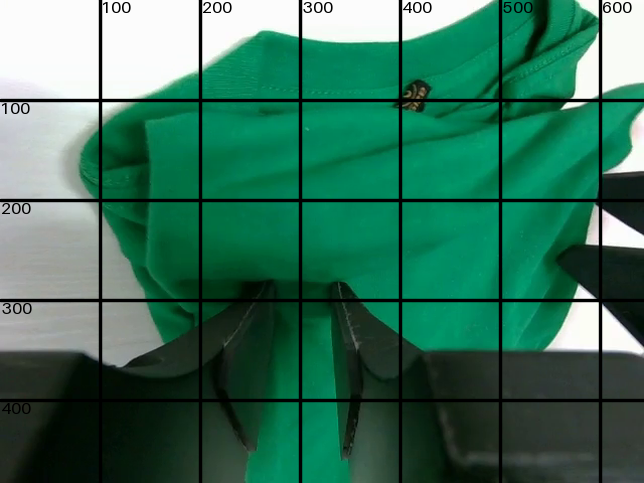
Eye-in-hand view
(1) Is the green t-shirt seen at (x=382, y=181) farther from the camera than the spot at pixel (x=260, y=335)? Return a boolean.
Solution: true
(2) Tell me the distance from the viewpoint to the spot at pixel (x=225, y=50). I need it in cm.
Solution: 11.2 cm
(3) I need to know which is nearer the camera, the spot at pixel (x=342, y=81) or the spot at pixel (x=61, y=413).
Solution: the spot at pixel (x=61, y=413)
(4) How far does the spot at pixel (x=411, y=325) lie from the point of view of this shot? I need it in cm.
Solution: 18.4 cm
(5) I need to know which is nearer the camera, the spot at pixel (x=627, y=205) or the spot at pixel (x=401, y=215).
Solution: the spot at pixel (x=401, y=215)
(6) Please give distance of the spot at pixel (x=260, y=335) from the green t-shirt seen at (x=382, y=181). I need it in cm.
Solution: 7.0 cm
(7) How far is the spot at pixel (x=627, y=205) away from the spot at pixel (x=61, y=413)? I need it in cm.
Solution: 32.5 cm
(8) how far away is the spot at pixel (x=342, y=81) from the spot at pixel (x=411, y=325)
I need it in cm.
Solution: 11.3 cm
